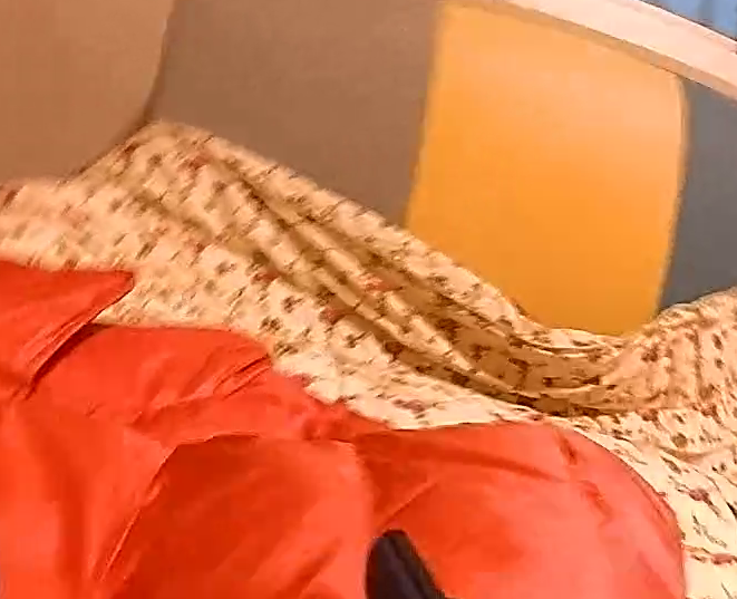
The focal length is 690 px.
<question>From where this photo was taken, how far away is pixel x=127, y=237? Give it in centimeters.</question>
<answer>74.7</answer>
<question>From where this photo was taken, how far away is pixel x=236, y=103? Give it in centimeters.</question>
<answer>85.2</answer>
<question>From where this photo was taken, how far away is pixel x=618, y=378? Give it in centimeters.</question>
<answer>78.1</answer>
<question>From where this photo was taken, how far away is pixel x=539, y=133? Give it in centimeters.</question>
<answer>85.2</answer>
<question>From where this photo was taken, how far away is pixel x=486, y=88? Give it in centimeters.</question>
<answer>85.4</answer>
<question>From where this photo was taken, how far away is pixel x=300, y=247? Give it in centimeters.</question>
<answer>81.8</answer>
